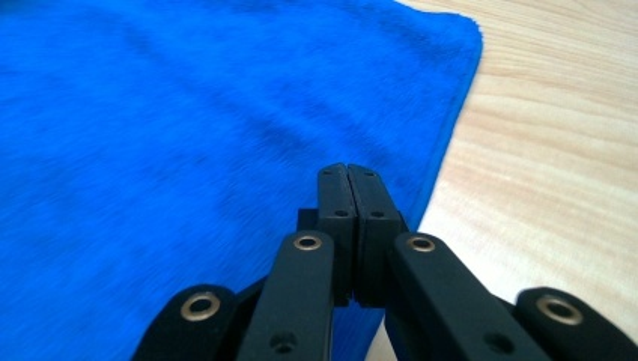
Query: Of point (571, 170) and point (148, 45), which sits deeper in the scene?
A: point (571, 170)
B: point (148, 45)
Result: B
Query: Checking: how far is point (196, 42) from my camera right now?
A: 19.8 cm
B: 13.8 cm
C: 9.6 cm
D: 28.5 cm
Result: A
Query: How much further from the camera does point (160, 14) appear to be than point (581, 285)?
A: 14.5 cm
B: 7.7 cm
Result: B
Query: Camera-wise, point (128, 276) or point (21, 163), which is closer?
A: point (21, 163)
B: point (128, 276)
Result: B
Query: How far apart, point to point, are point (160, 14) and point (196, 42)?
A: 3.8 cm
B: 2.0 cm
Result: A
Query: Please estimate how far point (581, 285) lies from point (571, 170).
A: 5.7 cm
B: 3.4 cm
Result: A
